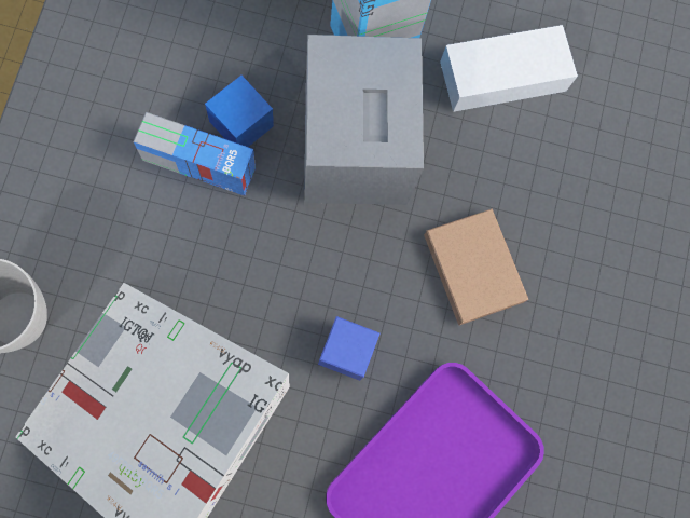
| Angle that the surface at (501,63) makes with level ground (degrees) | 0° |
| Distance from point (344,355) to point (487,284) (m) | 0.104 m |
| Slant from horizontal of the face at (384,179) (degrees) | 90° |
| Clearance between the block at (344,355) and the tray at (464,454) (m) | 0.029 m |
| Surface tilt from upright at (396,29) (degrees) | 0° |
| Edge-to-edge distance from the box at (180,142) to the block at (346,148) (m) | 0.032 m |
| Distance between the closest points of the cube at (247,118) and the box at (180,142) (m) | 0.005 m |
